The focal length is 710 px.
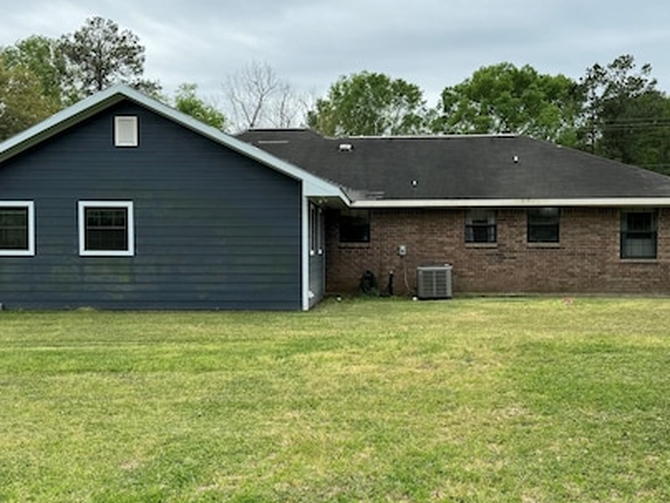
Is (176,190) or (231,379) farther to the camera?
(176,190)

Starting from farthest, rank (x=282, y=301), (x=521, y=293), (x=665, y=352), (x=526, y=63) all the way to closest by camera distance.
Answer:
1. (x=526, y=63)
2. (x=521, y=293)
3. (x=282, y=301)
4. (x=665, y=352)

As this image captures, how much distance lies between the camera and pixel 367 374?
704cm

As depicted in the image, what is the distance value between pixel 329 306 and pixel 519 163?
291 inches

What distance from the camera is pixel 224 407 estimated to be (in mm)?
5705

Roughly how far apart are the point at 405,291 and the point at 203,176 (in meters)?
6.09

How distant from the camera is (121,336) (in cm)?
990

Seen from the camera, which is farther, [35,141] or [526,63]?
[526,63]

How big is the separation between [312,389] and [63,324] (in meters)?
6.47

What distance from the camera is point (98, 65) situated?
43.9 meters

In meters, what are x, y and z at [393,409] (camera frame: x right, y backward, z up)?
(0.47, -5.64, -1.26)

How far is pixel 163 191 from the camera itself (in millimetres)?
13645

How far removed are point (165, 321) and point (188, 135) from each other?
3.85 meters

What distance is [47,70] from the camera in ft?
147

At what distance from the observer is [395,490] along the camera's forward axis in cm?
382

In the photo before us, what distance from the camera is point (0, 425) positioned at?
5.16 m

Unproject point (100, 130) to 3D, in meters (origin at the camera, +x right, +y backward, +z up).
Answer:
(-4.47, -13.60, 2.30)

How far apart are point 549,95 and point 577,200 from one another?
30786 millimetres

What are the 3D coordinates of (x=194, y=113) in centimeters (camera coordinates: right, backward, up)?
(-825, -4201, 809)

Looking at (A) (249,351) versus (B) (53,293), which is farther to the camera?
(B) (53,293)

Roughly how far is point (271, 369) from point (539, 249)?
1140 cm

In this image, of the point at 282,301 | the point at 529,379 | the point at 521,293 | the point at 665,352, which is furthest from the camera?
the point at 521,293

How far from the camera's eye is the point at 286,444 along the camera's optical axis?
15.2 ft
